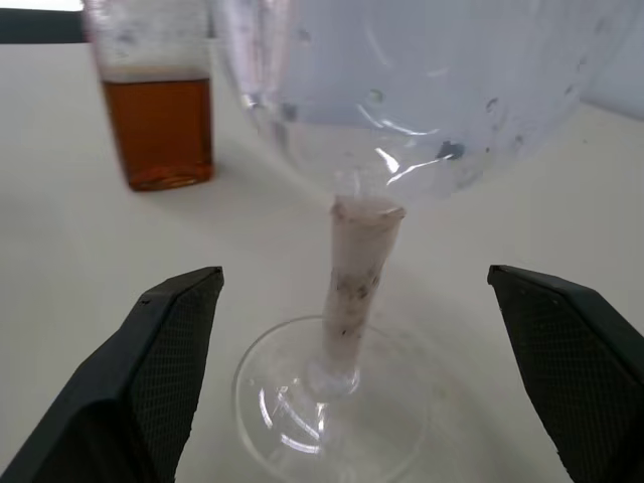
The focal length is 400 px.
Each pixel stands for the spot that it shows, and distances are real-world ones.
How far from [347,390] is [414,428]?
0.083ft

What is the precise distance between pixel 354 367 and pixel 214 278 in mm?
75

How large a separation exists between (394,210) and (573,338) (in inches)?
1.55

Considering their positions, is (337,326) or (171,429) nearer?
(171,429)

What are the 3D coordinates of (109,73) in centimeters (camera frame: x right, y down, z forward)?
(-10.6, -8.8, 20.4)

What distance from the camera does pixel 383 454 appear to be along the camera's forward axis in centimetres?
12.7

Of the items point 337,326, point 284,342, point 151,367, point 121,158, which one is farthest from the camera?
point 121,158

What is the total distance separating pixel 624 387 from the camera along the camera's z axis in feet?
0.193

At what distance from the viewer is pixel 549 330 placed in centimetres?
7.7

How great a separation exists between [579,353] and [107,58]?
0.230m

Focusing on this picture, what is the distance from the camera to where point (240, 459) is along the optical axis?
4.72 inches

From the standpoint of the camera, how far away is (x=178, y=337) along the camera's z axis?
0.072m

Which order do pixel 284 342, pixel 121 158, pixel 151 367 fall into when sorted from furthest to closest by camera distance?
1. pixel 121 158
2. pixel 284 342
3. pixel 151 367

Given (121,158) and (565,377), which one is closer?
(565,377)

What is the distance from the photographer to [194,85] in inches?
8.96

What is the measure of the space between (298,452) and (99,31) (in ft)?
0.682

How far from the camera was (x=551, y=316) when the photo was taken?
0.249ft

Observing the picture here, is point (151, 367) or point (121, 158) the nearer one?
point (151, 367)

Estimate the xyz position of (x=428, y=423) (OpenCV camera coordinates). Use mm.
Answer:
(39, 62, 135)

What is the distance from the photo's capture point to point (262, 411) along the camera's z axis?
13.4 centimetres

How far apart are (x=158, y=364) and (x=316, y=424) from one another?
0.084 metres

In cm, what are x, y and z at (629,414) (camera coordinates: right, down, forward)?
(4.7, 2.5, 5.8)

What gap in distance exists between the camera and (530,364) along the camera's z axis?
0.083 metres
